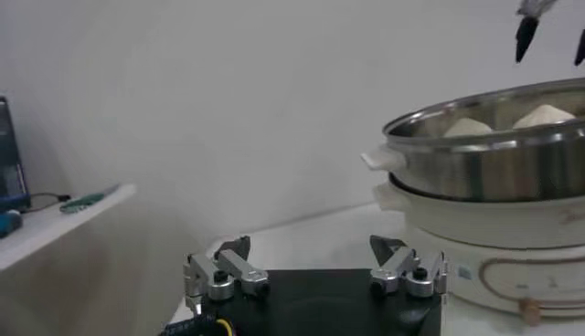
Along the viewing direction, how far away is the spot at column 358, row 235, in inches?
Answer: Approximately 24.0 in
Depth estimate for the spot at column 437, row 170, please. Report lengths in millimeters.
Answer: Approximately 334 mm
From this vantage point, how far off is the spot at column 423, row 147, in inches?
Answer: Approximately 13.3 in
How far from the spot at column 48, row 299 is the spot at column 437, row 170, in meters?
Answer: Approximately 1.049 m
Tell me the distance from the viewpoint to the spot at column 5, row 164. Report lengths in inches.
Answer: Approximately 26.0 in
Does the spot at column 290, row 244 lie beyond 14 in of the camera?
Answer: Yes
